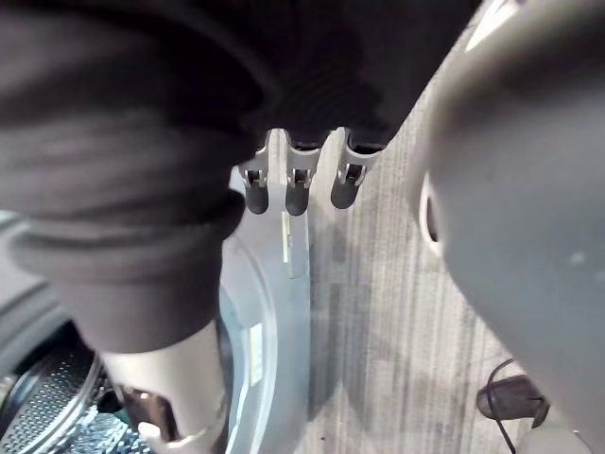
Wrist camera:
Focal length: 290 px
Pixel [400, 239] to the floor near [378, 312], how far? Measure in centimetres. Reply in plain English.
15.7 cm or so.
how far apart pixel [43, 310] and pixel [263, 275]
Measure in centimetres. Reply in plain English.
Close to 26.4 cm.
Camera-to-floor near [378, 312] range? Measure in centimetres. Reply in plain English.
About 58.8 cm.
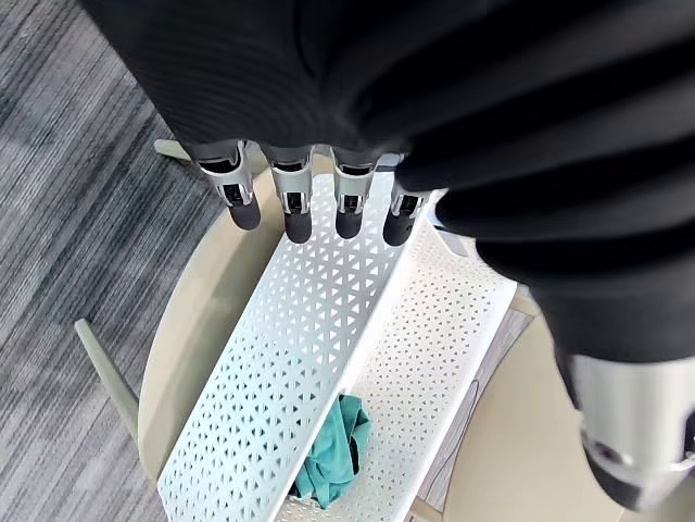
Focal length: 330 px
Pixel [254, 476] to pixel [83, 64], how far? Measure in centimetres. Reply in plain English.
59.9 cm or so.
how far apart pixel [660, 383] and pixel [55, 220]
Measure in centimetres. Reply in plain English.
Close to 69.7 cm.
Camera-to-pixel [55, 220] range? Measure in centimetres. Reply in plain English.
About 50.8 cm.
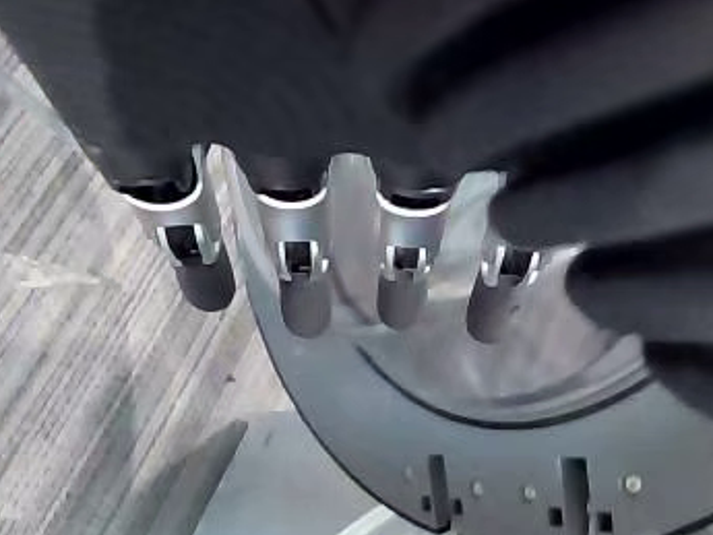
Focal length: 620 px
Pixel [414, 135] to pixel [69, 521], how far? Measure in centimetres. Reply in plain English.
59.1 cm or so.
how far apart pixel [637, 488] and pixel [17, 205]
Measure in centimetres. Reply in plain English.
Close to 53.6 cm.
Camera-to-pixel [664, 195] range? Measure in centimetres. Reply in plain English.
About 6.5 cm.
